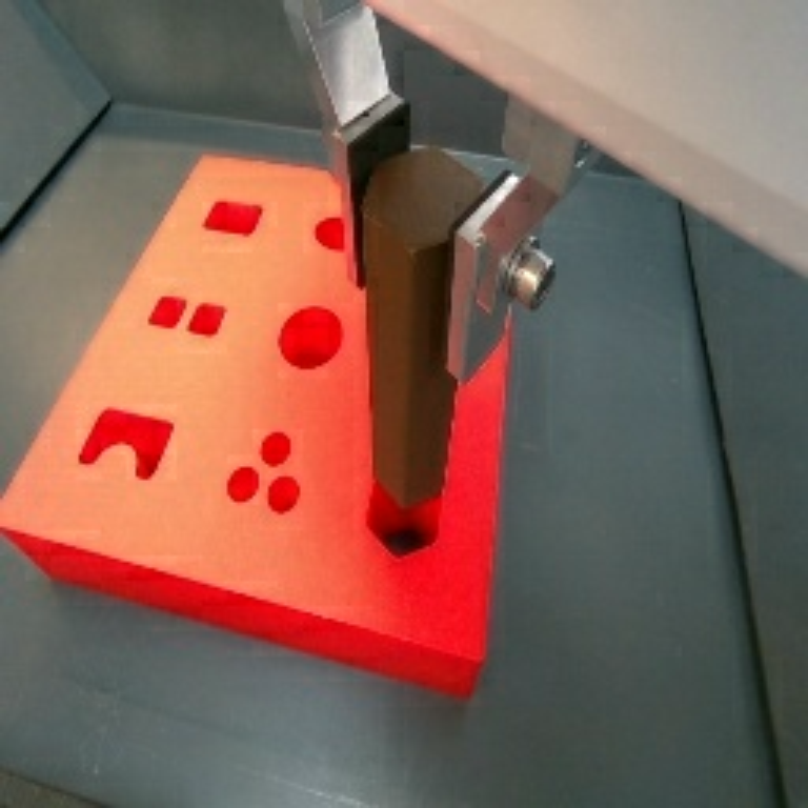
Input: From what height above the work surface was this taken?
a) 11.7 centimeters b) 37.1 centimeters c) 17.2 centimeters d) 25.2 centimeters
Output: d
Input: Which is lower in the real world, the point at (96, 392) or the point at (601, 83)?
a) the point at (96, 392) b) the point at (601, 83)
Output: a
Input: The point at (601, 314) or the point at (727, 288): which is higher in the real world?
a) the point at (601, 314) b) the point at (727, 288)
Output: b
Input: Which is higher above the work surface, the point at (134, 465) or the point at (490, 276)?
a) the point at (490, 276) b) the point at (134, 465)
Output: a
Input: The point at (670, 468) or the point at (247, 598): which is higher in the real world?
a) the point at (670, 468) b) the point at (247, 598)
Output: b
